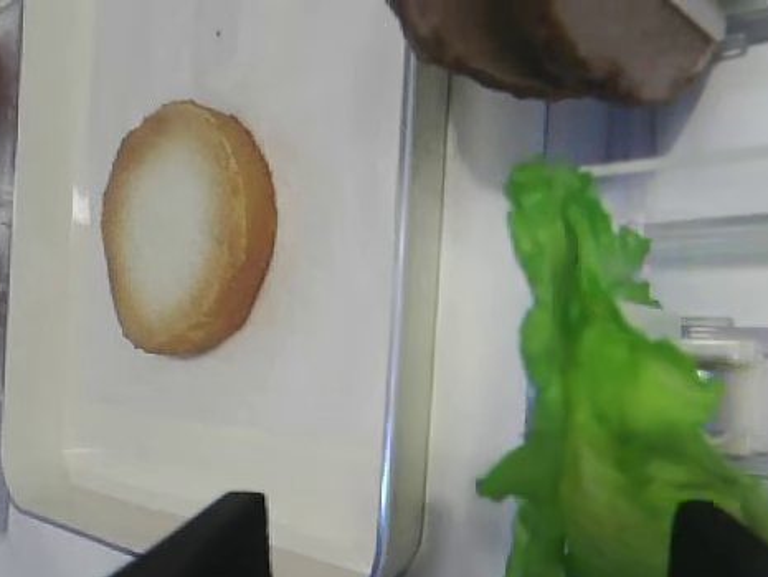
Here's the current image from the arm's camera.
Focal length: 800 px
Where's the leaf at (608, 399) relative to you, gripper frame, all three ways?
1.9 cm right / 2.2 cm up / 0.2 cm forward
